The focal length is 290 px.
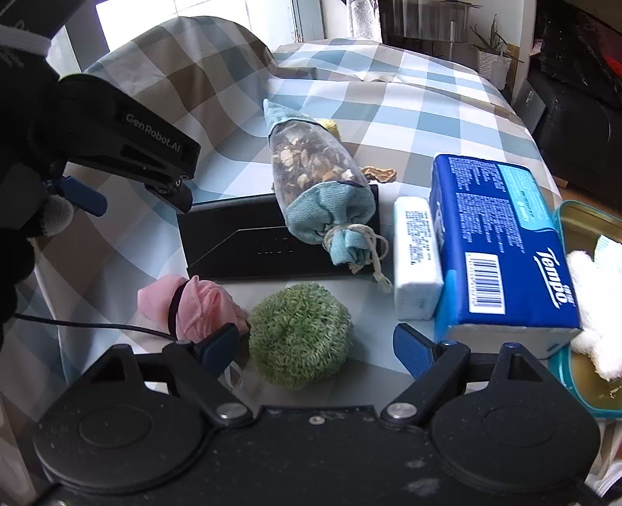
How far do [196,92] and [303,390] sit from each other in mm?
361

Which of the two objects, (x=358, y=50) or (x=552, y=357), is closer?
(x=552, y=357)

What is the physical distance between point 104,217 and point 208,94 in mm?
214

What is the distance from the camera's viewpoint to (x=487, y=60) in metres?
0.718

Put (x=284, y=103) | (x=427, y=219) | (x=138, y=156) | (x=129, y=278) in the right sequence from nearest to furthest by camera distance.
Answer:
(x=138, y=156)
(x=427, y=219)
(x=129, y=278)
(x=284, y=103)

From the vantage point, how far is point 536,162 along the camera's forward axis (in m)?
0.285

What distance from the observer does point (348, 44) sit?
545 mm

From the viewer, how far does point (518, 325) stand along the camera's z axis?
0.122m

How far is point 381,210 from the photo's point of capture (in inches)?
10.07

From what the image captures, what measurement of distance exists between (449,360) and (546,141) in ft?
3.319

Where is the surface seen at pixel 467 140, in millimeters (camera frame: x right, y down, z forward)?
(191, -149, 318)

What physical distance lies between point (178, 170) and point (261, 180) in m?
0.196

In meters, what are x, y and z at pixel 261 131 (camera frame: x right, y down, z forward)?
(-0.081, -0.177, 0.382)

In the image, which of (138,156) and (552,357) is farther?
(552,357)

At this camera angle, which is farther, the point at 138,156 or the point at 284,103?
the point at 284,103

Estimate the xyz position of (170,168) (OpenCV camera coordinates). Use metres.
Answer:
(-0.066, -0.039, 0.114)

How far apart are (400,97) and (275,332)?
403 millimetres

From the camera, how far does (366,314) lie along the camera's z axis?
198 millimetres

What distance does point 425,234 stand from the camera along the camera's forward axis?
0.173 m

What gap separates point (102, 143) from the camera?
8.5 cm

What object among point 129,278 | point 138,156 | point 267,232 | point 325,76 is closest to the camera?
point 138,156

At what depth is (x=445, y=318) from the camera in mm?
145

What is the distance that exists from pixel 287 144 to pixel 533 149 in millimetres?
351
